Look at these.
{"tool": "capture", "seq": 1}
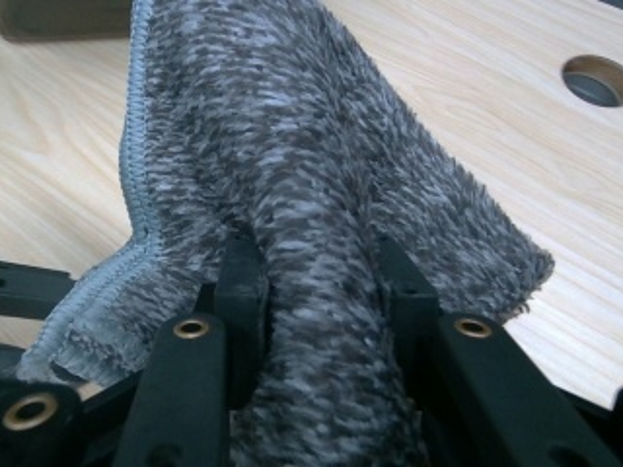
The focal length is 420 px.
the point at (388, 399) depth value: 7.8 cm
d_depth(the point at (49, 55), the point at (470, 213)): 15.2 cm
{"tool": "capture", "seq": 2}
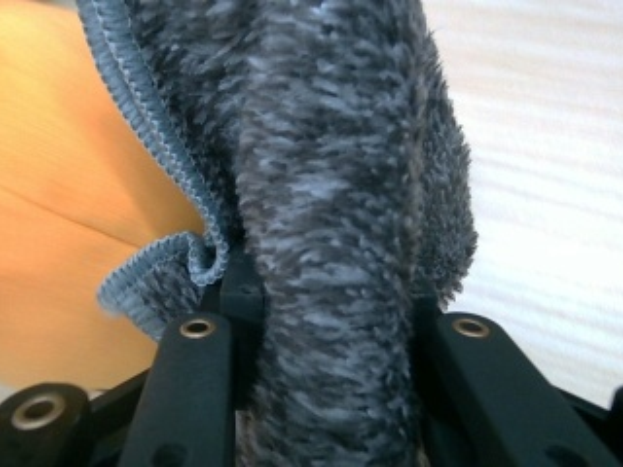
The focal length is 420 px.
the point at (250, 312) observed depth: 7.5 cm
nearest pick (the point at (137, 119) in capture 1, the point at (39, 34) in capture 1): the point at (137, 119) in capture 1
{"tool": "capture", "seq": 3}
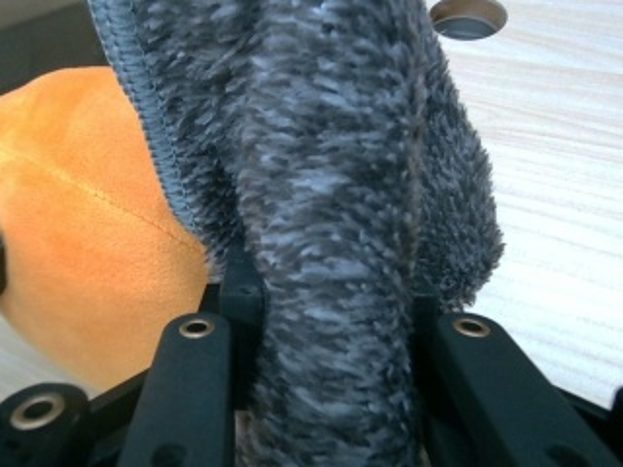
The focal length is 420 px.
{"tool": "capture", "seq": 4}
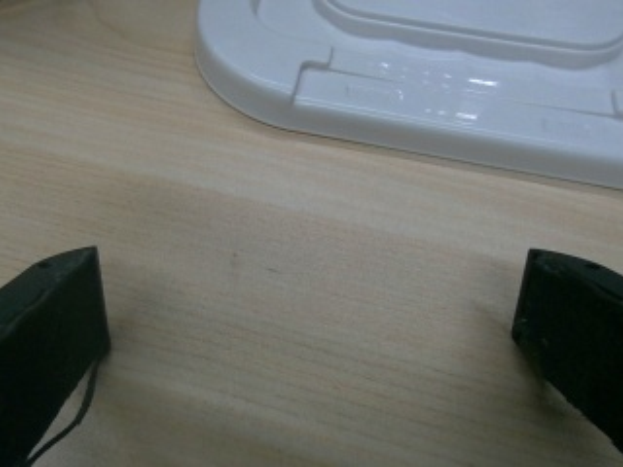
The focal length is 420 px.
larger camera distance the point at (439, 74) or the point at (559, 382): the point at (439, 74)
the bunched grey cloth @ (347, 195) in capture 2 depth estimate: 6.8 cm
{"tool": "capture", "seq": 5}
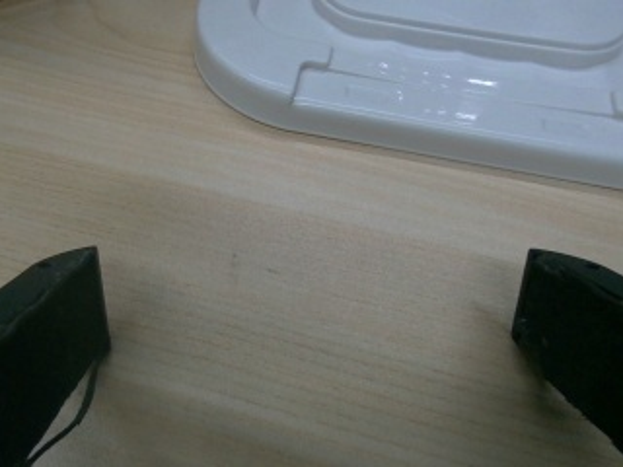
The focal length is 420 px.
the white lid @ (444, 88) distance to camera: 12.5 cm
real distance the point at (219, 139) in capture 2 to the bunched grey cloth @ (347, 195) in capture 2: 3.1 cm
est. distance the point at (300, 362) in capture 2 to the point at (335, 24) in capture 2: 5.3 cm
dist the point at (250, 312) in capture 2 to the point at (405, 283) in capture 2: 2.8 cm
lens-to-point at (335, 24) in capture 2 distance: 6.4 cm
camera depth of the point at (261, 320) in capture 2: 7.5 cm
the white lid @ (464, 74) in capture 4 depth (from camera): 13.0 cm
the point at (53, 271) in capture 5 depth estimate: 6.9 cm
